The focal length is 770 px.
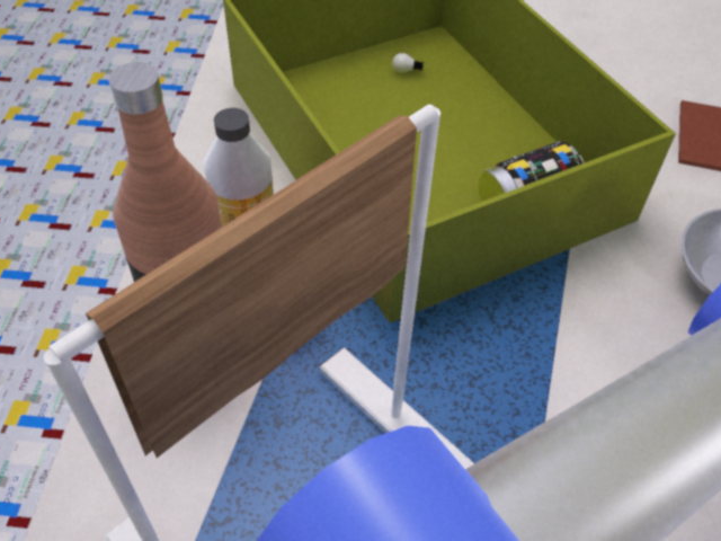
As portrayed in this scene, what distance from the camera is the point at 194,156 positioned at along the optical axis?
0.872 metres

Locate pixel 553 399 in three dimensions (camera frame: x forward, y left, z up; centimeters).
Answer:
(68.5, -17.0, -11.4)

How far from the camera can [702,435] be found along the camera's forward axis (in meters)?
0.344

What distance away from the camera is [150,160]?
0.510 m

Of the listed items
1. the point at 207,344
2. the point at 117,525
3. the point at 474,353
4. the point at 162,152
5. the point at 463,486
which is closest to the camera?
the point at 463,486

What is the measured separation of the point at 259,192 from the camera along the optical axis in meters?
0.697

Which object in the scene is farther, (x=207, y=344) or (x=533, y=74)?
(x=533, y=74)

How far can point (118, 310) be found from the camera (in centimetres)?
31.4

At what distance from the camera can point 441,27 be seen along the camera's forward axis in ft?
3.398

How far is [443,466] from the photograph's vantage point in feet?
0.913

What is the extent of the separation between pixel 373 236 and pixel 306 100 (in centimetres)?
54.8

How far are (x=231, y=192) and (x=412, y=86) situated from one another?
360 mm

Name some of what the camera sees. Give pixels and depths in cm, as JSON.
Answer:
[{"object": "bulb", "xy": [406, 63], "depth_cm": 95.3}]

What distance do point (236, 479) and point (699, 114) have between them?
0.686 m

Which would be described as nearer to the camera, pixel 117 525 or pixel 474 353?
pixel 117 525

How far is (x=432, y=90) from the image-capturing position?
37.41 inches

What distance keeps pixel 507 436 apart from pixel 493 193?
0.255 m

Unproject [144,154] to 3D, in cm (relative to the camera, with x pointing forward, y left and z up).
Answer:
(50.6, 14.1, 7.6)
